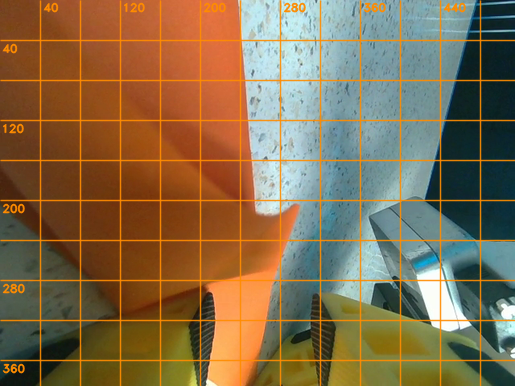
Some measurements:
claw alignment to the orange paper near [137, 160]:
Left: 27 millimetres, up: 49 millimetres
